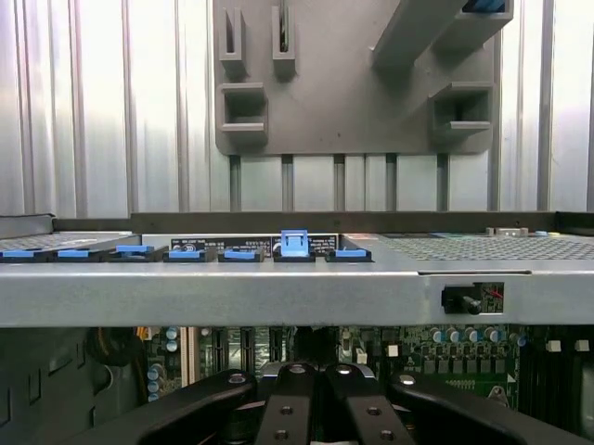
please estimate depth for the spot at pixel (154,71)
I need it in millimetres. Write numbers in words.
Two hundred seventy-three millimetres
I'd like the distance from the camera to the spot at pixel (17,146). I need it in millimetres. Write numbers in words.
Two hundred seventy-four millimetres
Give me the range from the camera to the spot at pixel (587,182). I need it in millimetres. Write numbers in words.
Two hundred eighty-one millimetres
What depth does the camera see the spot at pixel (192,111) at in millimetres? Write numbers in words.
Two hundred seventy-five millimetres
